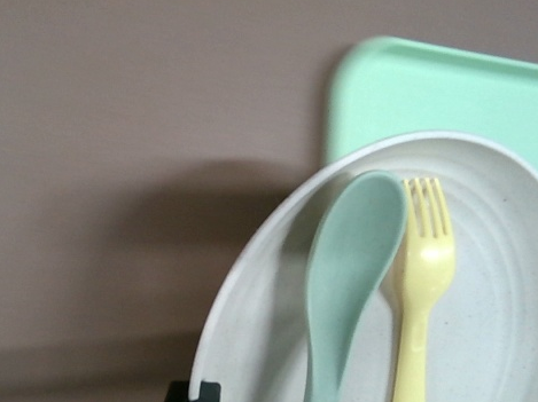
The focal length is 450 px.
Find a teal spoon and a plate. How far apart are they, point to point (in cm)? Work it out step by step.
Teal spoon: pixel (359, 235), depth ≈ 15.9 cm
Plate: pixel (507, 321), depth ≈ 21.1 cm
Gap across the image ≈ 9.5 cm
Depth gap = 21.1 - 15.9 = 5.2 cm
Straight-line distance = √(gap across the image² + depth gap²) = √(9.5² + 5.2²) = 10.8 cm
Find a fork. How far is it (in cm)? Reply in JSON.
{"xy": [428, 253], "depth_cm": 18.1}
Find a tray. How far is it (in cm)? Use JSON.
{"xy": [395, 86], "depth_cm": 24.8}
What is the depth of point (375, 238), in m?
0.160
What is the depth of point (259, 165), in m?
0.232
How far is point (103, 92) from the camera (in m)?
0.202
